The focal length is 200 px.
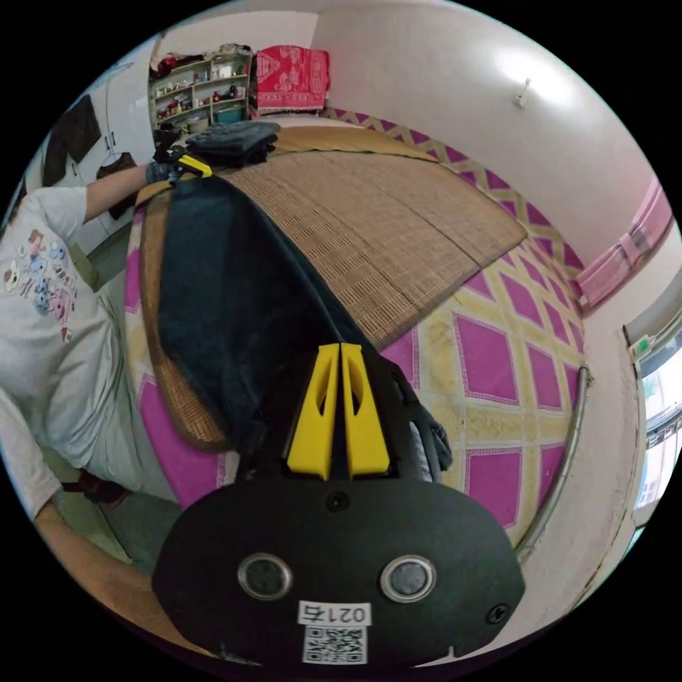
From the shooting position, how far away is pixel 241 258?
403 millimetres

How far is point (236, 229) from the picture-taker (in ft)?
1.445

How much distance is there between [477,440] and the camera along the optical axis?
0.349 metres

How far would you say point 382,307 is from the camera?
16.83 inches

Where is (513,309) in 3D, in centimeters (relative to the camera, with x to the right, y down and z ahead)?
(61.7, -13.7, 56.4)

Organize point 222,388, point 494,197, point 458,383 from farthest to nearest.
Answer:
point 494,197 > point 458,383 > point 222,388

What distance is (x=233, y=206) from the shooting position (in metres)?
0.481

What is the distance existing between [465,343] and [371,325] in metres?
0.253

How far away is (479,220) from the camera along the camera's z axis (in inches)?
33.03

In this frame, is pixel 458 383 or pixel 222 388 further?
pixel 458 383

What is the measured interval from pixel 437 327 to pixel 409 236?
0.334 metres

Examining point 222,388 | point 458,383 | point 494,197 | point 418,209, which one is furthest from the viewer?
point 494,197

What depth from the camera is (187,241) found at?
39.8 centimetres

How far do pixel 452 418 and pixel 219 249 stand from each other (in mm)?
657

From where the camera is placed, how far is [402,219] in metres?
0.614

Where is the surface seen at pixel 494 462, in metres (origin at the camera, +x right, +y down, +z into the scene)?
(0.338, 0.260, 0.331)

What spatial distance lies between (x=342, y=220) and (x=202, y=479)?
0.715 m

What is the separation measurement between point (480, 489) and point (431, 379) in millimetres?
274

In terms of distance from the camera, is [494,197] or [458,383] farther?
[494,197]

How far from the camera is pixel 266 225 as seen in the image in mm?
456

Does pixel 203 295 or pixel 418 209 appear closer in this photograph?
pixel 203 295

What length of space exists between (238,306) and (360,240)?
14.51 inches

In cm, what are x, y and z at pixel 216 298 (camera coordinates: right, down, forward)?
(-25.8, -9.8, 35.1)
